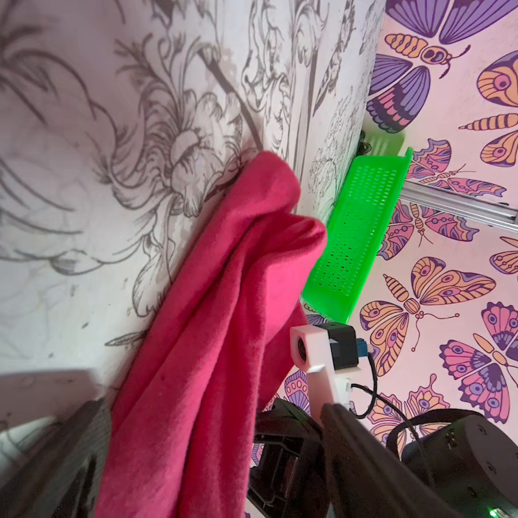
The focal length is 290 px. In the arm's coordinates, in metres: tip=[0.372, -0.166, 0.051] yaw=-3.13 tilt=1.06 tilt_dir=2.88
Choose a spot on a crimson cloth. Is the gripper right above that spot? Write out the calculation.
Crimson cloth: at (210, 336)
Going straight down, the gripper lands at: (170, 387)
Offset right in the picture ≈ 0.021 m
Offset up in the picture ≈ 0.004 m
Picture right, in the arm's axes = (cos(yaw), sin(yaw)) = (cos(-3.13), sin(-3.13)) = (-1.000, -0.012)
Picture up, in the arm's axes = (-sin(yaw), cos(yaw)) = (0.012, -1.000)
Move = offset right · picture right + offset up · picture up = 0.021 · (-1.000, -0.012) + 0.004 · (0.012, -1.000) = (-0.021, -0.004) m
New position = tip + move = (0.372, -0.166) + (-0.021, -0.004) = (0.351, -0.170) m
Distance to move = √((-0.021)² + (-0.004)²) = 0.021 m
Lined up (within 0.02 m)? 0.021 ≥ 0.02, so no
